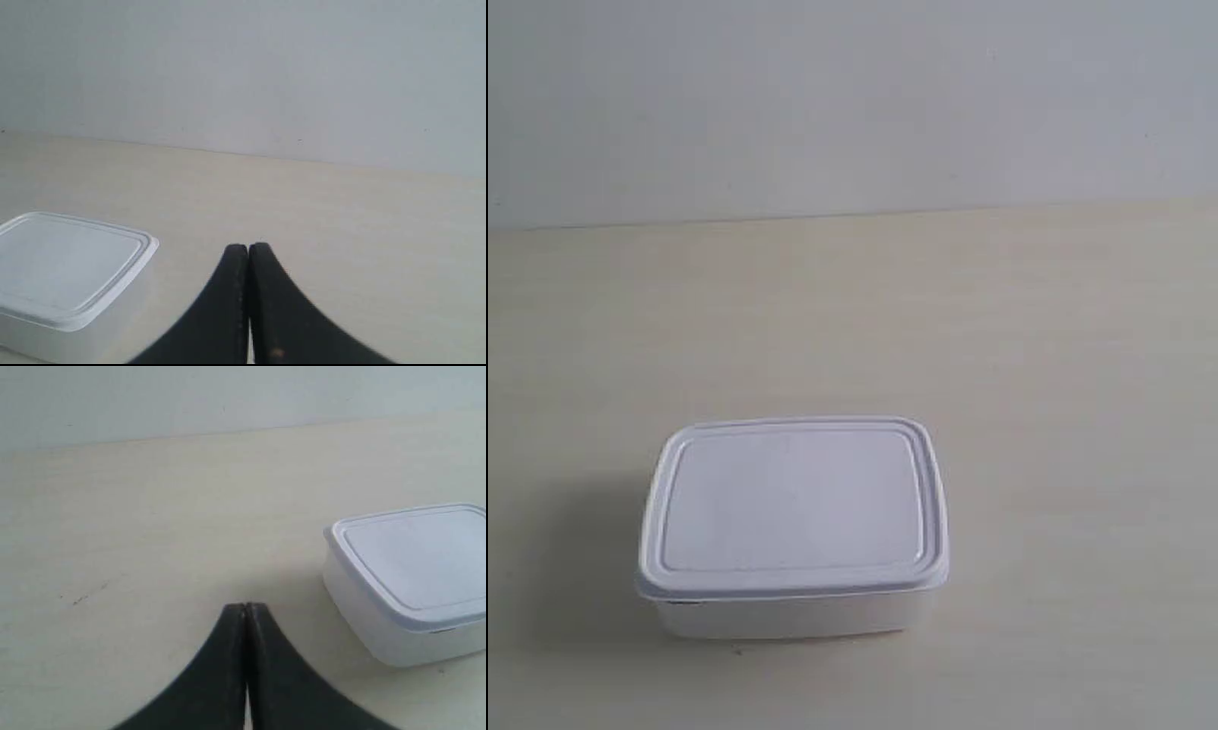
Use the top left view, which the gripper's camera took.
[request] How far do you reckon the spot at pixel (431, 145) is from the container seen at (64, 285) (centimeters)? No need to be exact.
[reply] 61 centimeters
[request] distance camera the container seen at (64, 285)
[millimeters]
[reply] 337 millimeters
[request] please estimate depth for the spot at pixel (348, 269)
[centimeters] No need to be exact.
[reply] 45 centimeters
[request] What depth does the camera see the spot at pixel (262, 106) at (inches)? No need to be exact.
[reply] 28 inches
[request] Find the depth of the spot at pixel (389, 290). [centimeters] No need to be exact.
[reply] 42 centimeters
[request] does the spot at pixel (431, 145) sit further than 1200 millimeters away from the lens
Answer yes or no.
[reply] no
